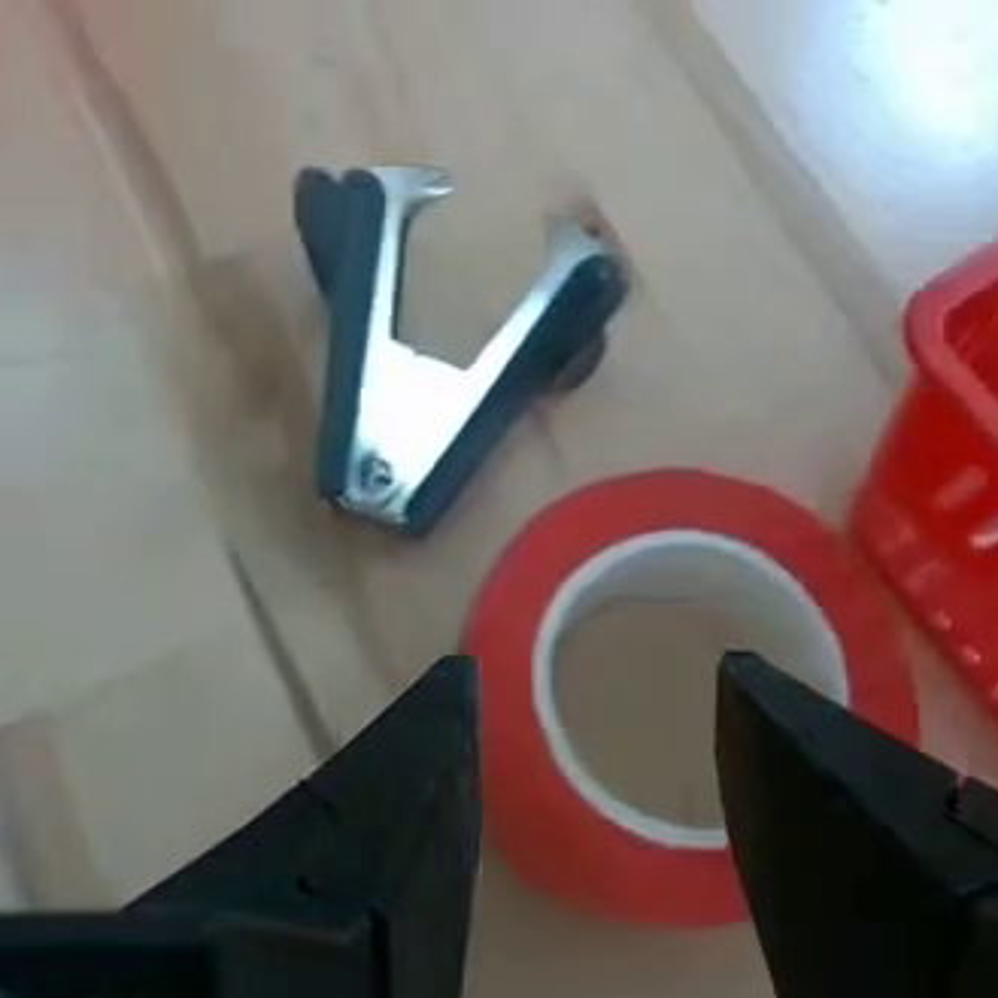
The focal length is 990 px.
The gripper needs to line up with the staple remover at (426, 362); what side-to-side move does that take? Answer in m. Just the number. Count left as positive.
+0.026

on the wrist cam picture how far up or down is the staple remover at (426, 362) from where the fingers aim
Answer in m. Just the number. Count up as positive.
+0.028

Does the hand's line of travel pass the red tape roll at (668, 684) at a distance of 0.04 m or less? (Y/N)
Y.

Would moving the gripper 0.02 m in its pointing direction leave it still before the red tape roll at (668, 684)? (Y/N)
Y.

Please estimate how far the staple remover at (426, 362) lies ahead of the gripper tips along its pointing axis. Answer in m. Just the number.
0.055

